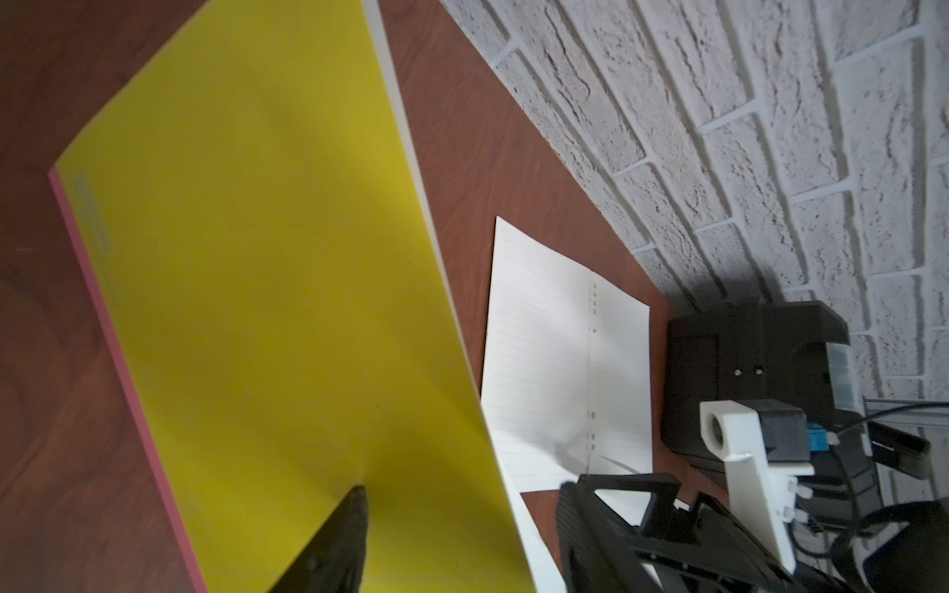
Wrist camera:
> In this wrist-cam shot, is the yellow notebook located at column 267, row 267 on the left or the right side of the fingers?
left
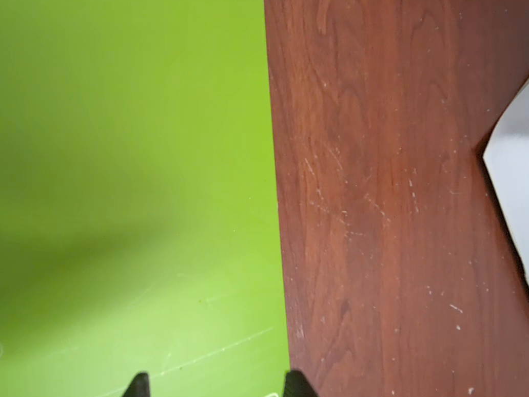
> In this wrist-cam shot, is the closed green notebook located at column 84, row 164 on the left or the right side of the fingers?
left
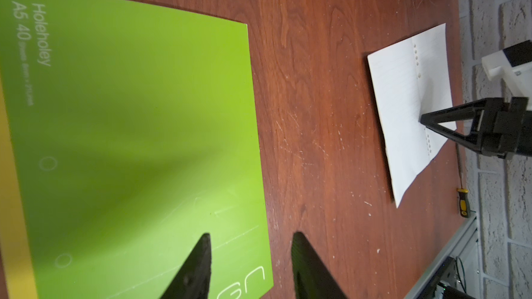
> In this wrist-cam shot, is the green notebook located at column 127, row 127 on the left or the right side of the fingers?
left
